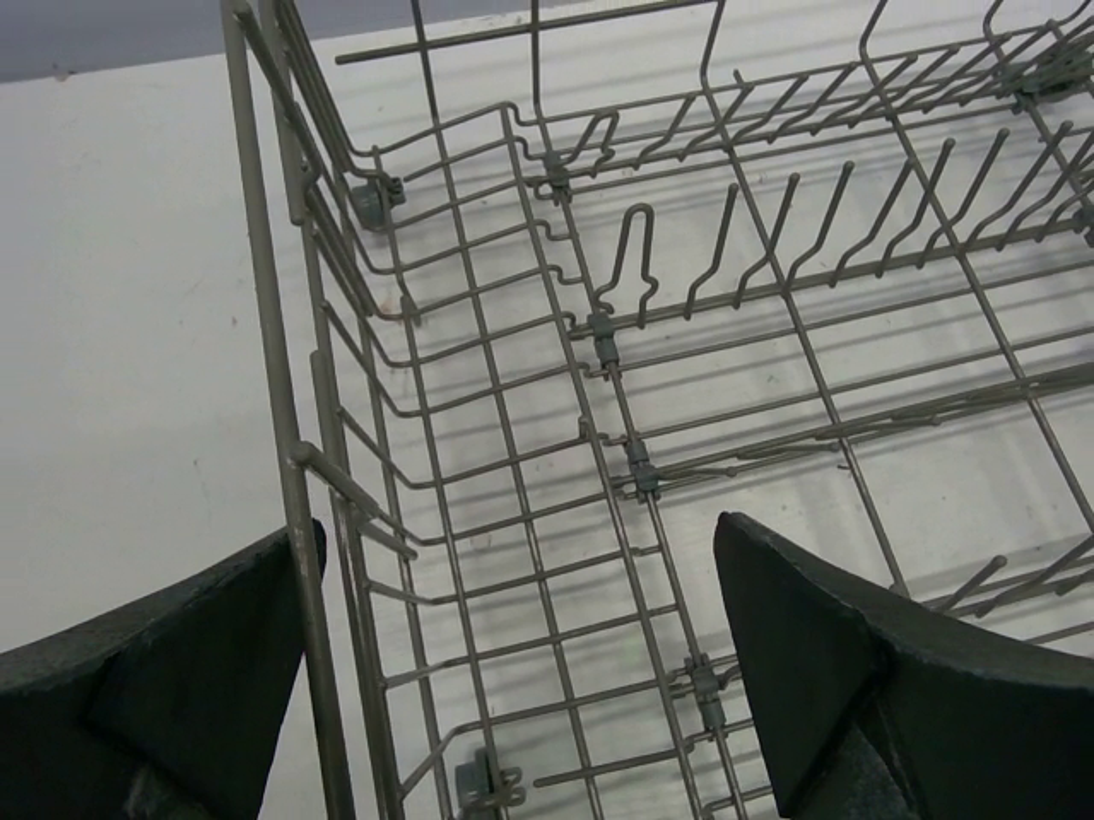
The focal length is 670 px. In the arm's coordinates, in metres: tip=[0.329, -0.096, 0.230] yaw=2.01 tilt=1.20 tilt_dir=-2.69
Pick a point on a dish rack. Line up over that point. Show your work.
Dish rack: pixel (594, 316)
Going straight down, the gripper lands at: (541, 605)
Error right in the picture ~ 0.028 m
Error up in the picture ~ 0.155 m
Picture right, in the arm's axes = (cos(yaw), sin(yaw)) = (cos(2.01), sin(2.01)) = (-0.425, 0.905)
Picture up, in the arm's axes = (-sin(yaw), cos(yaw)) = (-0.905, -0.425)
Move = error right * picture right + error up * picture up = 0.028 * (-0.425, 0.905) + 0.155 * (-0.905, -0.425) = (-0.152, -0.041) m
Goal = tip + move = (0.329, -0.096) + (-0.152, -0.041) = (0.177, -0.137) m
Length of the move = sqrt((-0.152)**2 + (-0.041)**2) = 0.157 m
Lined up before the move (within 0.02 m)? 0.157 >= 0.02, so no
